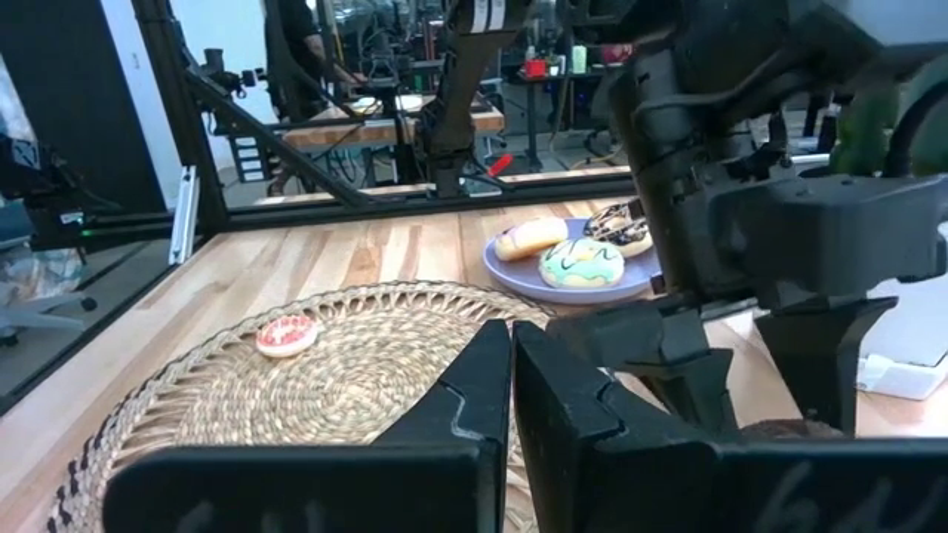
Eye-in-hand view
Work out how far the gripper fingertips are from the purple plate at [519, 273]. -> About 40.5 cm straight-line.
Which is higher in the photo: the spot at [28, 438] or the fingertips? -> In the photo, the fingertips appear higher than the spot at [28, 438].
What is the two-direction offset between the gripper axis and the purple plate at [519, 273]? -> It's 3.7 cm to the right and 12.9 cm down in the gripper's frame.
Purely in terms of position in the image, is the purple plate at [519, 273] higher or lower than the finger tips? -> The purple plate at [519, 273] is higher in the image.
